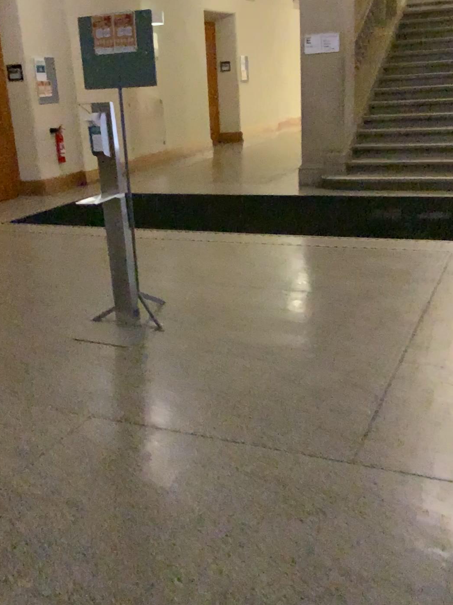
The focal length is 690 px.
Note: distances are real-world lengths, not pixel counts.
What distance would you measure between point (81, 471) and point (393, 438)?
1.24 m

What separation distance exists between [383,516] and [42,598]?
111 cm

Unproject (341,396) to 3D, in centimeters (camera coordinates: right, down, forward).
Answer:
(52, 43, 318)

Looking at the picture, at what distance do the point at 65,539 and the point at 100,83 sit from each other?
261 cm

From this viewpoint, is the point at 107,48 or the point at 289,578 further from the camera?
the point at 107,48

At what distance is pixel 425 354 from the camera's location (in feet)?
11.7

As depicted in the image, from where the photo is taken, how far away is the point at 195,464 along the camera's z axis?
8.85ft

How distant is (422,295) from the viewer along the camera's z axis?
4461mm

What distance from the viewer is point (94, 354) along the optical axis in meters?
3.80

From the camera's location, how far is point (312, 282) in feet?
15.8

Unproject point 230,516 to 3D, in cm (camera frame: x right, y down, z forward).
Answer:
(1, 73, 237)

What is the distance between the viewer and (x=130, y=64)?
3.84m

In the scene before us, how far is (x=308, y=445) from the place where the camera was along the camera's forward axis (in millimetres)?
2793

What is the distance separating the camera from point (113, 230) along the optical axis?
13.2ft

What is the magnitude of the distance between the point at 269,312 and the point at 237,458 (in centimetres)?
167

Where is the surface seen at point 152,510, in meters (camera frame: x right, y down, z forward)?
(-0.26, 0.72, 2.43)

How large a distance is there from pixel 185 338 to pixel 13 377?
38.4 inches

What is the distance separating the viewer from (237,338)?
3912 millimetres

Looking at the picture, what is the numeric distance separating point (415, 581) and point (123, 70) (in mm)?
3003
